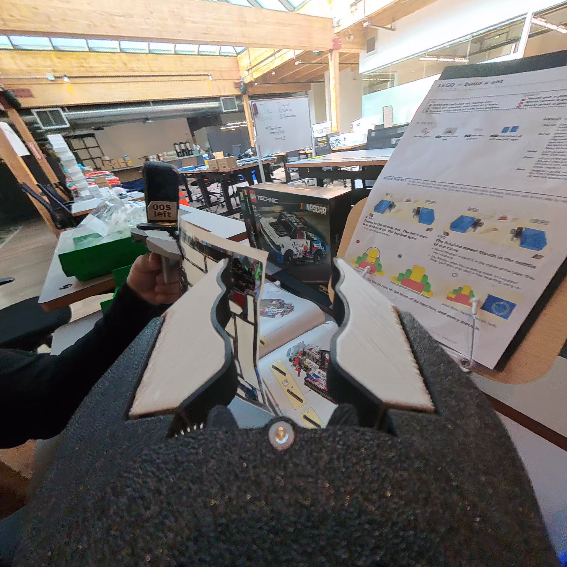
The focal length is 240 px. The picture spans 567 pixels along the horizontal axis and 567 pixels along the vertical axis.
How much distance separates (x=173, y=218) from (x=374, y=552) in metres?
0.405

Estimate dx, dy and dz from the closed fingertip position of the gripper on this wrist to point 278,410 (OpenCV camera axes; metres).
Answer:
(-0.007, 0.219, 0.230)

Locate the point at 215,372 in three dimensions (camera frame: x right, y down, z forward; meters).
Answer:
(-0.020, 0.026, 0.069)

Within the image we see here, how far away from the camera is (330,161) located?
1.949 meters

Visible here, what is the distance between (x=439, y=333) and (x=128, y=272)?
845 mm

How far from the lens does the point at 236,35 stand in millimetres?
4831

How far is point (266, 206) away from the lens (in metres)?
0.728

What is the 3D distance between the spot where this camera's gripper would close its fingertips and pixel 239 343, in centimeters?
9.4

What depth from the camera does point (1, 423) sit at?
1.061ft

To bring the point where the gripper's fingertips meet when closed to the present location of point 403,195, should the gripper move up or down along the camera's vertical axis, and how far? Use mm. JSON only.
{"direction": "up", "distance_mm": 141}

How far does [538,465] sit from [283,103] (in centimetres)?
374.1

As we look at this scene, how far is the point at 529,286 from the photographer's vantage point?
30.7cm

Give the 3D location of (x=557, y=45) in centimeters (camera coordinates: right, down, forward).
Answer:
(500.5, -435.2, 434.7)

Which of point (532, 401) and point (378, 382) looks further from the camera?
point (532, 401)

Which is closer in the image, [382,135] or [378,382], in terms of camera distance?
[378,382]

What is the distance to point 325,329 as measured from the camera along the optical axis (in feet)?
1.607

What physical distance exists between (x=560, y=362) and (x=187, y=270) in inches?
23.48

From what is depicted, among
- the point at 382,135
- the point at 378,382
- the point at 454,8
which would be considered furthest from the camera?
the point at 454,8

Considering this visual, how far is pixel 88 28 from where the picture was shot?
3.688m

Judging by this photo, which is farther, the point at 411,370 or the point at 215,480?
the point at 411,370

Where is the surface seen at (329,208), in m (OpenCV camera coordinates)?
(0.097, -0.159, 0.500)

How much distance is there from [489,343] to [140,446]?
0.423 meters

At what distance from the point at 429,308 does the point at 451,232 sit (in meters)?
0.123

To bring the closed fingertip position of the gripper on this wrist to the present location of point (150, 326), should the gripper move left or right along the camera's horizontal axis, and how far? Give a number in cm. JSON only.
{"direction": "left", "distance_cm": 4.7}

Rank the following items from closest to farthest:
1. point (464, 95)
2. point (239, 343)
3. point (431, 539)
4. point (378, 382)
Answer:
point (431, 539)
point (378, 382)
point (239, 343)
point (464, 95)

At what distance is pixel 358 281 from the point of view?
4.41 inches

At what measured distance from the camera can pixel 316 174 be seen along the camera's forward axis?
222.7 centimetres
